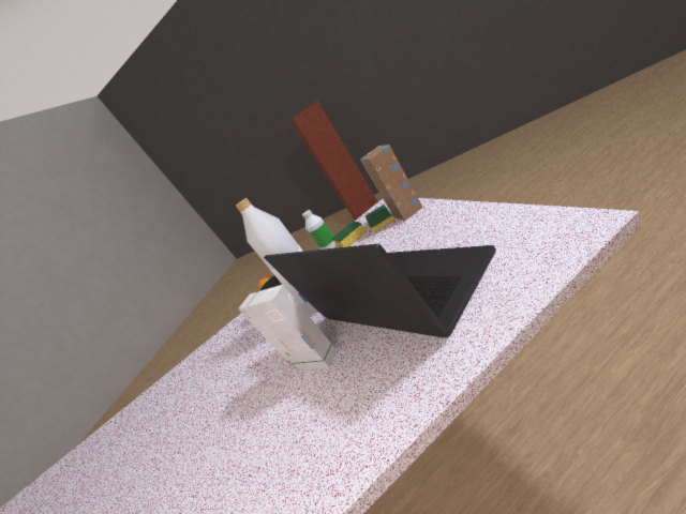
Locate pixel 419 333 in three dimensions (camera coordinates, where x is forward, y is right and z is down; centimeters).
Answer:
(58.1, 13.0, 13.0)

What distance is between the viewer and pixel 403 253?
0.810m

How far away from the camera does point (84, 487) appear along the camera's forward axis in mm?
791

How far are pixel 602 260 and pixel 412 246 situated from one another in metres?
0.388

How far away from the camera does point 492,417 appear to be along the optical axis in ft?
3.843

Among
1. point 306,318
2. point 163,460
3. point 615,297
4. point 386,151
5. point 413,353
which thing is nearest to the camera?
point 413,353

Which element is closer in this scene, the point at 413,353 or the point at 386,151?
the point at 413,353

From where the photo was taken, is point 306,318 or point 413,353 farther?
point 306,318

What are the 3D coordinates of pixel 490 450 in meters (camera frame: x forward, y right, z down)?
(1.093, 0.468, 0.615)

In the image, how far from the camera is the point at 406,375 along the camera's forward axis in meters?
0.529

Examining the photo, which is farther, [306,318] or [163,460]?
[163,460]

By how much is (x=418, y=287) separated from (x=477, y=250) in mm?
134

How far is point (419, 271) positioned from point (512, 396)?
30.86 inches

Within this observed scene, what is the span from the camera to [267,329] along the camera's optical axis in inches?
25.12

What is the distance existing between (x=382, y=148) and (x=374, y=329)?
499mm

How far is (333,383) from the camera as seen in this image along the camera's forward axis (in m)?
0.604

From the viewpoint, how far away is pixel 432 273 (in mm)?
682

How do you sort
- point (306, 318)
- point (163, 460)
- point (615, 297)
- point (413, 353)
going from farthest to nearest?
point (615, 297), point (163, 460), point (306, 318), point (413, 353)

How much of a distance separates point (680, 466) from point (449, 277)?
79.8cm

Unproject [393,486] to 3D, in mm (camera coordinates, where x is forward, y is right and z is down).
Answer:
(1169, 173, 781)

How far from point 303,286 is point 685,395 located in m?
1.081

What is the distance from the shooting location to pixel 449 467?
111.9 cm

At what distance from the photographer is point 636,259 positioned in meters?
1.347
